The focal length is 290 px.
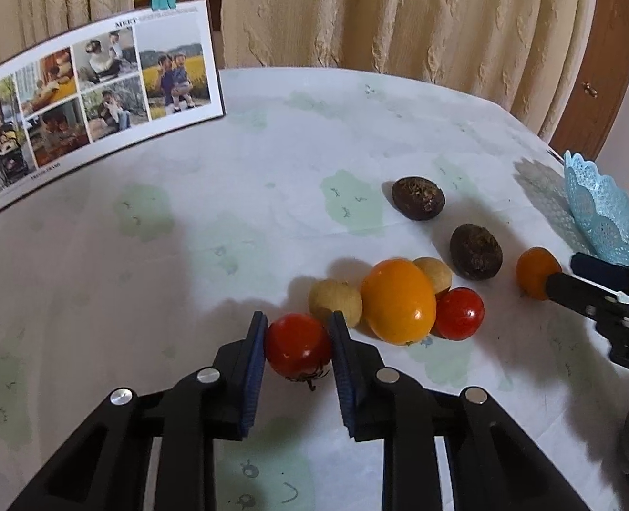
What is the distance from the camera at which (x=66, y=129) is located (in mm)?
184

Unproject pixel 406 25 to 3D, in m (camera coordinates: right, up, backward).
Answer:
(0.238, 0.564, -0.535)

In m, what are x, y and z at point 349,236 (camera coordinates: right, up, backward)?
(0.023, 0.013, -0.193)

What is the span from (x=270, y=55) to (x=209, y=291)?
590 millimetres

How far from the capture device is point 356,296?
0.136m

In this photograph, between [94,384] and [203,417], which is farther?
[94,384]

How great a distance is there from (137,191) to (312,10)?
0.496 m

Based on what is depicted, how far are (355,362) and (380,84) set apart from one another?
43.4 centimetres

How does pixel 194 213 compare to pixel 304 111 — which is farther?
pixel 304 111

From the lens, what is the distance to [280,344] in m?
0.104

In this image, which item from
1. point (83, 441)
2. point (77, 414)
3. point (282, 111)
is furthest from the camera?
point (282, 111)

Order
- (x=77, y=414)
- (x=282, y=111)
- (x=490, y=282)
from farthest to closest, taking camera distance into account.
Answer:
(x=282, y=111), (x=490, y=282), (x=77, y=414)

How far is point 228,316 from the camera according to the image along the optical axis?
5.70 inches

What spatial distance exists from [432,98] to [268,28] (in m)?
0.368

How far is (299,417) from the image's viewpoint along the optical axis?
11.7 centimetres

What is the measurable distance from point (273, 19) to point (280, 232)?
0.548 metres

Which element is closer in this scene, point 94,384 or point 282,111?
point 94,384

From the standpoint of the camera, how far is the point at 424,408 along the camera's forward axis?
6.3 centimetres

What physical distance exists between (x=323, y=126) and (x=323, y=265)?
0.601ft

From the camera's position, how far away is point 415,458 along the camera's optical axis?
48mm

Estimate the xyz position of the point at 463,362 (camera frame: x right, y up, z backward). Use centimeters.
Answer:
(8.4, -6.0, -14.1)

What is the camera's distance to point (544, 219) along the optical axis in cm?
24.4

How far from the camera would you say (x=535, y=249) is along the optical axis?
0.167 metres
